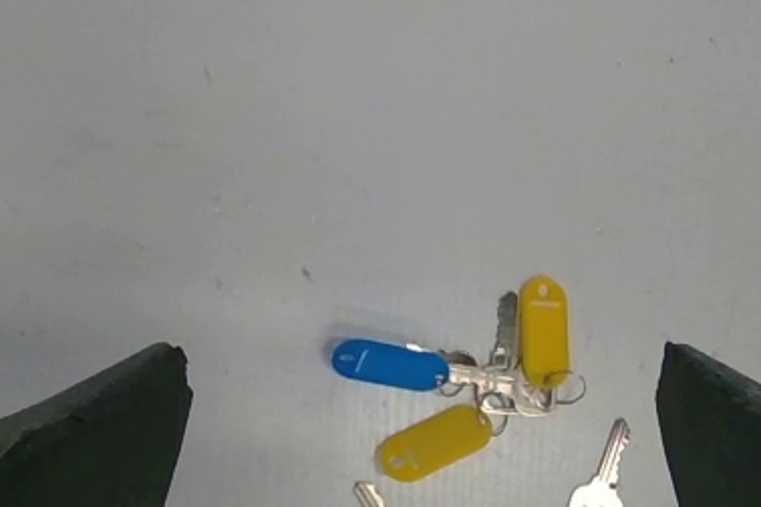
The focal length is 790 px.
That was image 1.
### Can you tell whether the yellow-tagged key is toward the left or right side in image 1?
right

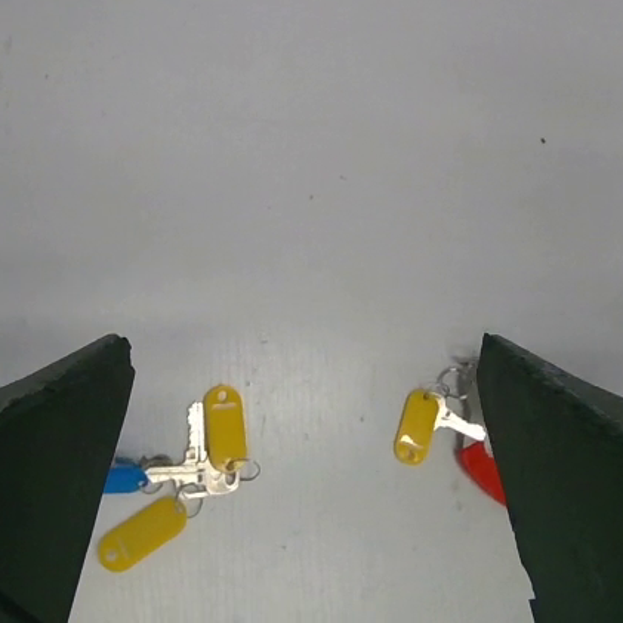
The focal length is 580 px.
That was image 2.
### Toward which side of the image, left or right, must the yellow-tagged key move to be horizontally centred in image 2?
right

